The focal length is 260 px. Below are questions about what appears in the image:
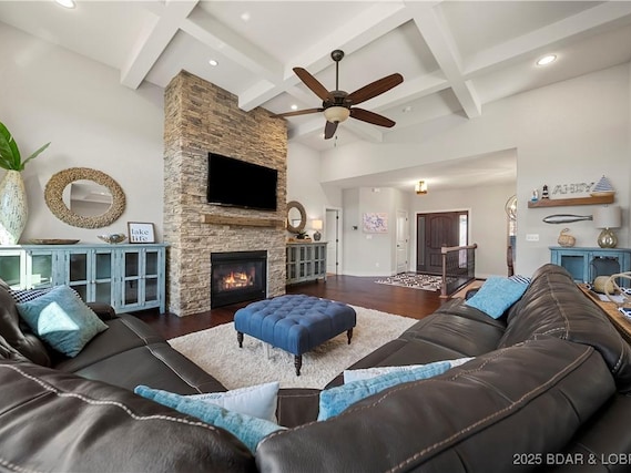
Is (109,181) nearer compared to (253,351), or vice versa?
(253,351)

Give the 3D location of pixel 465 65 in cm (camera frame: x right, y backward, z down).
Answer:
(182, -318, -207)

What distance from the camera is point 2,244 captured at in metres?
2.71

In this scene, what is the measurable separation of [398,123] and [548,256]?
329cm

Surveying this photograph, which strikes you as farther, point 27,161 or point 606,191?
point 606,191

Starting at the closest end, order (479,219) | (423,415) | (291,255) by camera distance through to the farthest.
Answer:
1. (423,415)
2. (291,255)
3. (479,219)

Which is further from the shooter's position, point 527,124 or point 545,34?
point 527,124

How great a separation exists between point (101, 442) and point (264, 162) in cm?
463

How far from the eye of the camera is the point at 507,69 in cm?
342

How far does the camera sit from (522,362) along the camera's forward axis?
63cm

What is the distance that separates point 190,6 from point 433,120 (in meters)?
4.08

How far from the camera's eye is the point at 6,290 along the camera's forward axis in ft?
4.84

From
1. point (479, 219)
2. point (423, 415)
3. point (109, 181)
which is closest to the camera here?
point (423, 415)

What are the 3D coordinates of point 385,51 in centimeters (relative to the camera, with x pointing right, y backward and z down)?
(82, -305, -216)

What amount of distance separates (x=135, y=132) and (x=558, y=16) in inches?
203

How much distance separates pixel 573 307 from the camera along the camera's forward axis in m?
1.06

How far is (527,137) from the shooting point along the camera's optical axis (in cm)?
392

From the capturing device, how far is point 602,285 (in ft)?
6.58

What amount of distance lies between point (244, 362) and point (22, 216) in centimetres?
281

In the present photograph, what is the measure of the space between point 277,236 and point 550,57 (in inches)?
178

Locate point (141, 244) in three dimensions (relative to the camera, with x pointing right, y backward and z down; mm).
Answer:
(-2347, -3560, 105)

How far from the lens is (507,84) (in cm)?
374

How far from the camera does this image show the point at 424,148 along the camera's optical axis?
496cm
